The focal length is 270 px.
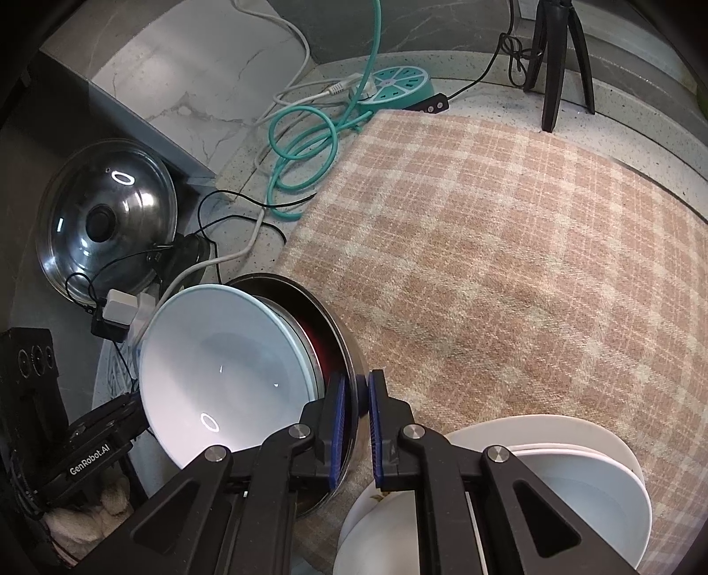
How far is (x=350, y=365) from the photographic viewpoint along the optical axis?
0.115m

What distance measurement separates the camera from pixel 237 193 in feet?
1.191

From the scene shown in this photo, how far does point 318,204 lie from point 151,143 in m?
0.339

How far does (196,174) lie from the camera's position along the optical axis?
363mm

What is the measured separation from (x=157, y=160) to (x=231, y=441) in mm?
494

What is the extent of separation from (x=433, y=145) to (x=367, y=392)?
0.219 meters

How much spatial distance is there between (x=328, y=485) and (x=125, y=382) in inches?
20.58

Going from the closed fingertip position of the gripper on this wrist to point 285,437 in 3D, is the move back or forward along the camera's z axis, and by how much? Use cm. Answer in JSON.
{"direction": "back", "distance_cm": 5.5}

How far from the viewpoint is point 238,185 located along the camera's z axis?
36.7cm

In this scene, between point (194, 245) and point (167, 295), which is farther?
point (194, 245)

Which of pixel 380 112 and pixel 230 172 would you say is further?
pixel 230 172

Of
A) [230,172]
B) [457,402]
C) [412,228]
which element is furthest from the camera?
[230,172]

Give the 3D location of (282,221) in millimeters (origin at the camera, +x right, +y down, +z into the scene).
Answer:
(-87, -102, 306)

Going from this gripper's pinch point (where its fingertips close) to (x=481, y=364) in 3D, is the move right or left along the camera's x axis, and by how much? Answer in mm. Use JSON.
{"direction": "right", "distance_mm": 75}

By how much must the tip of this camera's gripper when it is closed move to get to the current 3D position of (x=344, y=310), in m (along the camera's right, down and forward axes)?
(-0.009, -0.034, 0.072)

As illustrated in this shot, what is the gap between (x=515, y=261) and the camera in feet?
0.512

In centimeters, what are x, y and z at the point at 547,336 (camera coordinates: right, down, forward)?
(11.7, 1.8, 13.5)

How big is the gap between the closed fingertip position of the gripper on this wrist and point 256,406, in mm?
56

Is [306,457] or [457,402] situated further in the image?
[457,402]

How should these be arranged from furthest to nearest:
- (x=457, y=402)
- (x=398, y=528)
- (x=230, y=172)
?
(x=230, y=172)
(x=457, y=402)
(x=398, y=528)

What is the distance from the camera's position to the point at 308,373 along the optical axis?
4.26 inches

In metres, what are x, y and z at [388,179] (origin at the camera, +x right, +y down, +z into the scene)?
(0.029, -0.111, 0.218)

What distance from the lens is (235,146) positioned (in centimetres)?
34.1

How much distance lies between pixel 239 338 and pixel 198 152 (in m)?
0.339

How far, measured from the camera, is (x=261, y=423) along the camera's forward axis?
5.12 inches

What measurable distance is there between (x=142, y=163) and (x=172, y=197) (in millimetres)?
104

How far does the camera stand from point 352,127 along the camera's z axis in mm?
303
